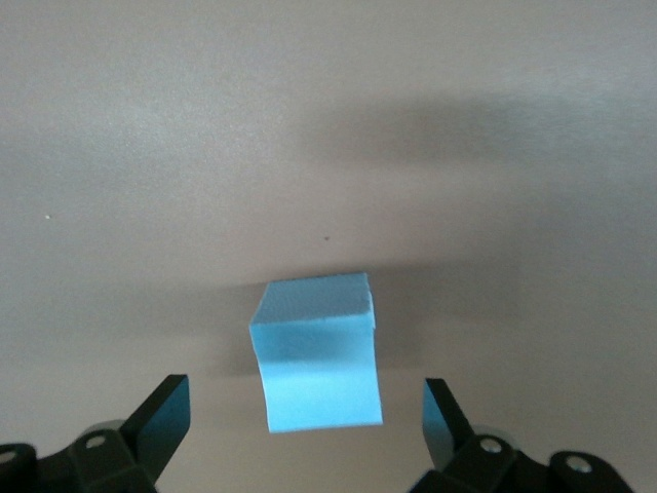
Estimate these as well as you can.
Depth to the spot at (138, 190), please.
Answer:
~22.2 cm
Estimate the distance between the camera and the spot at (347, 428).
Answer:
~26.2 cm
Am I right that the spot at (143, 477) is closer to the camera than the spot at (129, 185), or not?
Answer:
yep
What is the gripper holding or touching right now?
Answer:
The gripper isn't holding anything; its fingers are open.
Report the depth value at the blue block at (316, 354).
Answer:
~18.6 cm
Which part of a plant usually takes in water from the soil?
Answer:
The roots usually take in water from the soil.
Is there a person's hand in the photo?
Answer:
No, there's no hand in view.
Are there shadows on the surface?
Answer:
Yes, there are.
